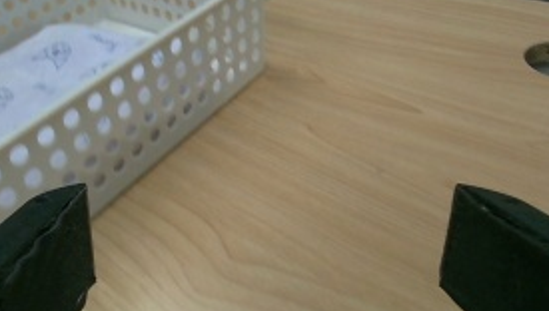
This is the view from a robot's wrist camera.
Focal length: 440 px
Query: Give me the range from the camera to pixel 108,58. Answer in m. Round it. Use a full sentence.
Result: Pixel 108,58 lies at roughly 0.31 m from the camera.
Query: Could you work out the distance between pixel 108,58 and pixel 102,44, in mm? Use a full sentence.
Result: Pixel 108,58 and pixel 102,44 sit about 19 mm from each other.
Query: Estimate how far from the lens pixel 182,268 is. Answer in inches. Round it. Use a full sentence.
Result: In this image, the depth of pixel 182,268 is roughly 9 in.
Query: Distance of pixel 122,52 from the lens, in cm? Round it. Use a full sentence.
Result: Pixel 122,52 sits 31 cm from the camera.
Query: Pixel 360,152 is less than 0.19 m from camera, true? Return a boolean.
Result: false
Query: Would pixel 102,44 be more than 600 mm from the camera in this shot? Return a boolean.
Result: false
